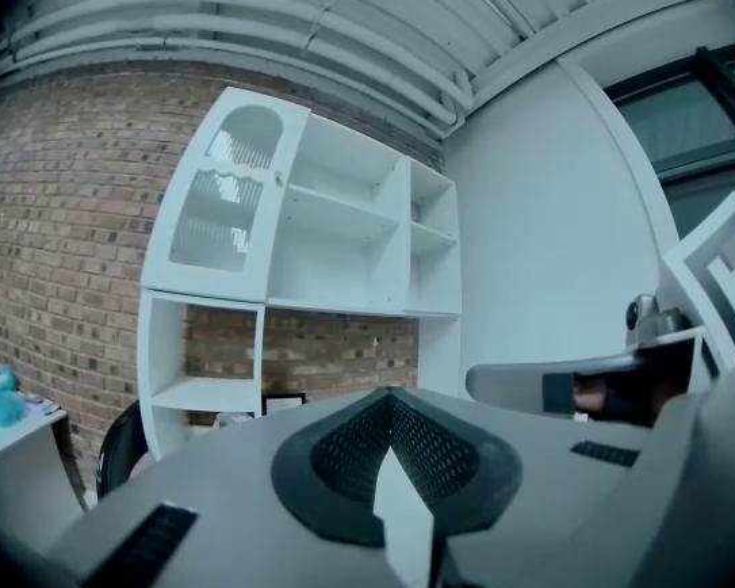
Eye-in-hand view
Where along the depth axis is point 255,308, counting from the camera? 46cm
For this image, determine the depth of point 397,147. 114cm
For this image, determine the depth of point 397,133. 116cm
Estimate the camera's range to point 306,263. 76cm
Tell which is farther away: point 219,355 or point 263,252. point 219,355
What's the camera depth reading for point 222,172? 42cm
Distance of point 397,147 relative to point 255,308? 128cm
